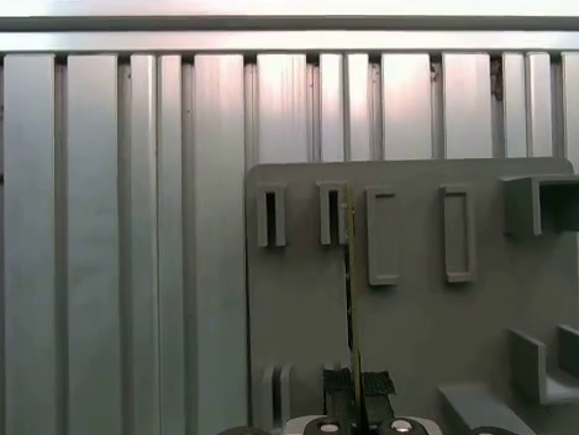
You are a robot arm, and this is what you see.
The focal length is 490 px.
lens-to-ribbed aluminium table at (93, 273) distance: 313 mm
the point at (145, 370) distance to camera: 313 mm
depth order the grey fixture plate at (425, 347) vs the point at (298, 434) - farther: the grey fixture plate at (425, 347)
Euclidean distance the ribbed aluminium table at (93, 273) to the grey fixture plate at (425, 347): 212 mm
